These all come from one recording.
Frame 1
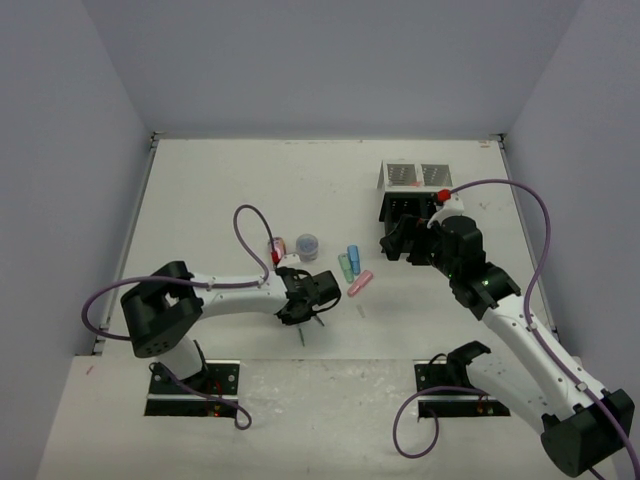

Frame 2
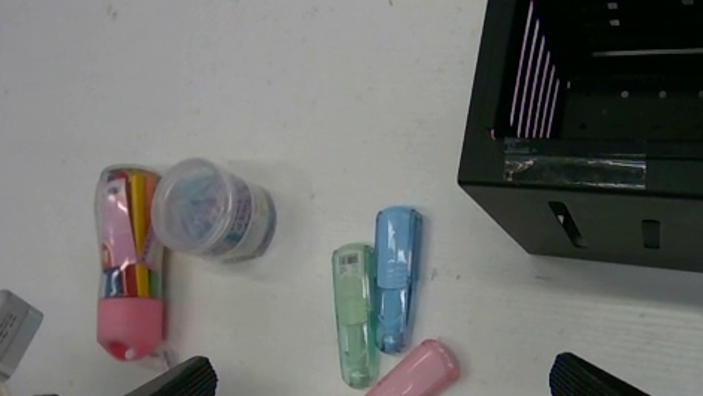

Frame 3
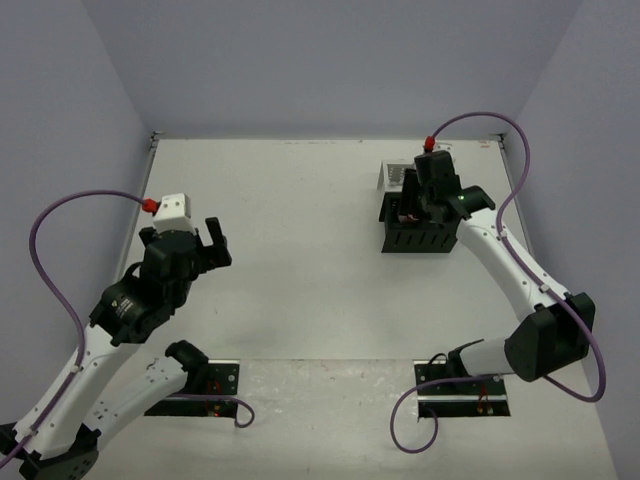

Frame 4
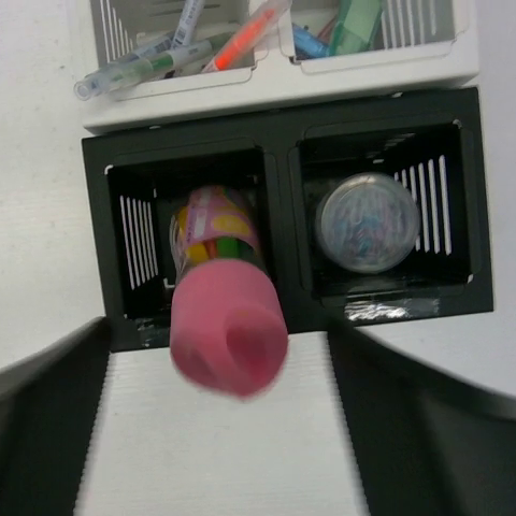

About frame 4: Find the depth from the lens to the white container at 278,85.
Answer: 196 millimetres
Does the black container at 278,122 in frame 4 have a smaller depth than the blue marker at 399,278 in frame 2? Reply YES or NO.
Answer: YES
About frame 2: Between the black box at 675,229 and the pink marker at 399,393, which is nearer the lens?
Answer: the black box
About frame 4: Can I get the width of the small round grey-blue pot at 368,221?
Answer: 60 millimetres
